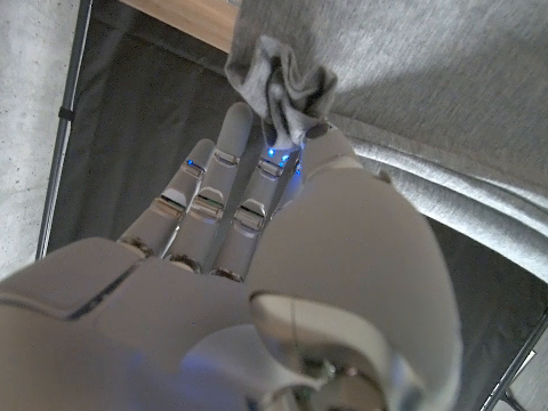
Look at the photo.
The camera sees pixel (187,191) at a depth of 0.121 metres.
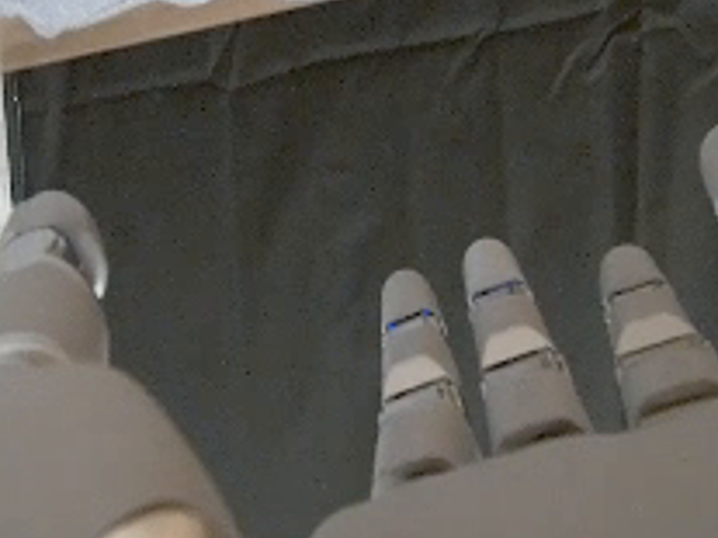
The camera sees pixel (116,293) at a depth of 0.879 metres.
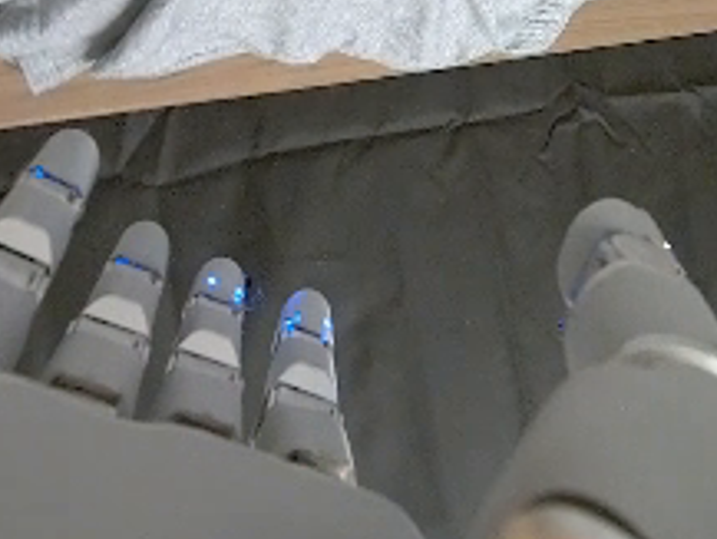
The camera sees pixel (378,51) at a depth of 0.498 metres.
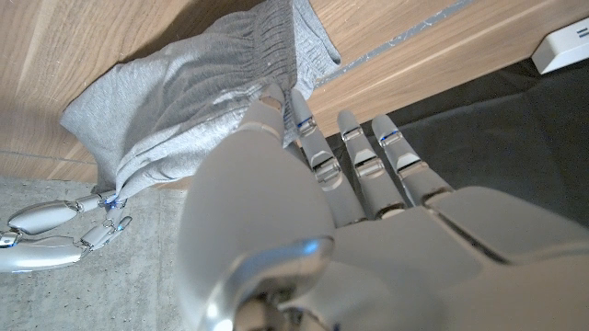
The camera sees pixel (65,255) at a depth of 0.308 metres.
